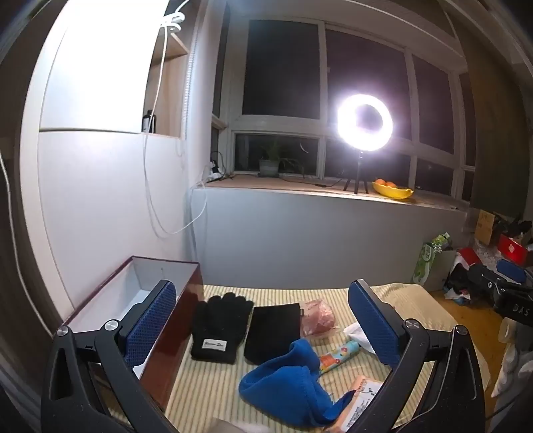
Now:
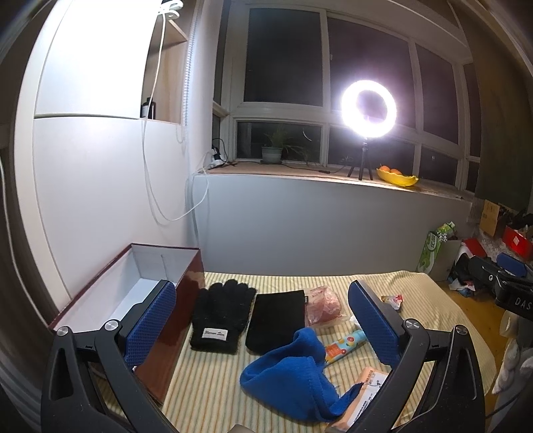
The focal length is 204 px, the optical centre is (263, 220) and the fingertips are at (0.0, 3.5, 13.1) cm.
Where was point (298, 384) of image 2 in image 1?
[293, 392]
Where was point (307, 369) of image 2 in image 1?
[302, 377]
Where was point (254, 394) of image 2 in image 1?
[252, 401]
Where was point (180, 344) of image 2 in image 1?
[180, 354]
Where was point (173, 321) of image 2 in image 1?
[174, 333]
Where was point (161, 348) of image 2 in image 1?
[161, 358]
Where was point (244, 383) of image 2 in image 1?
[242, 391]
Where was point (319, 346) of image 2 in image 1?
[313, 356]
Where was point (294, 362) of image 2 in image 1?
[290, 371]
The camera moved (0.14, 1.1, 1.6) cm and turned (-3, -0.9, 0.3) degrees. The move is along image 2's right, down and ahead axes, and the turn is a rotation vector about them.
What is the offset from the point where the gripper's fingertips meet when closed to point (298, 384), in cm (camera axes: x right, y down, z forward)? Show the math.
In image 1: (293, 392)
Lens distortion: too large to triangulate
Depth ≈ 16.8 cm
Right of the camera ≈ 3.9 cm
Down from the camera ≈ 18.1 cm
Offset = (right, down, depth) - fingertips = (3.9, 18.1, 16.8) - (0.0, 3.5, 13.1) = (3.9, 14.6, 3.7) cm
Between the fingers? no
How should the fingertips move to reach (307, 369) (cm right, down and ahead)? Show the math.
In image 1: (302, 377)
Lens distortion: too large to triangulate
Depth ≈ 18.4 cm
Right of the camera ≈ 5.1 cm
Down from the camera ≈ 17.0 cm
Offset = (right, down, depth) - fingertips = (5.1, 17.0, 18.4) - (0.0, 3.5, 13.1) = (5.1, 13.5, 5.3) cm
Between the fingers? no
